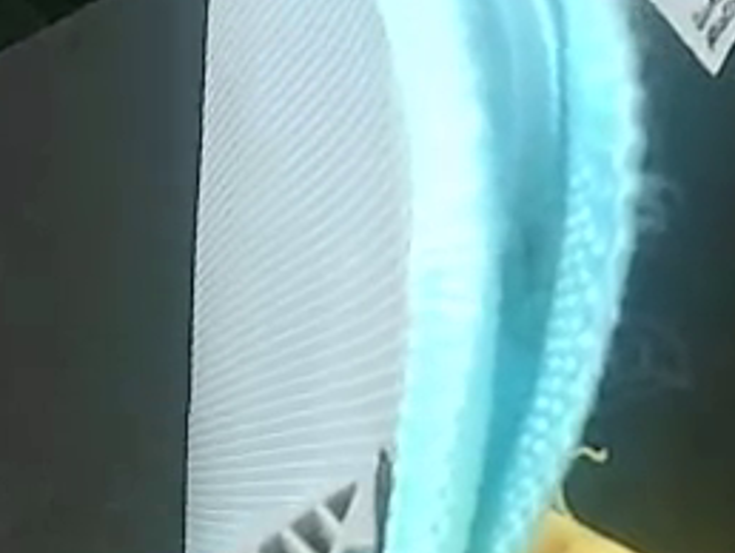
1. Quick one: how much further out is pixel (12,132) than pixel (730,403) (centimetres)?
14.0 centimetres
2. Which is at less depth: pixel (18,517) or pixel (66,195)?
Pixel (18,517)
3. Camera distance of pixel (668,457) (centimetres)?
30.5 centimetres
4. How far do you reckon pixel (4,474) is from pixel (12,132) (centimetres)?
13.8 centimetres
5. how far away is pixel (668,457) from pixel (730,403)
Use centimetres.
2.2 centimetres
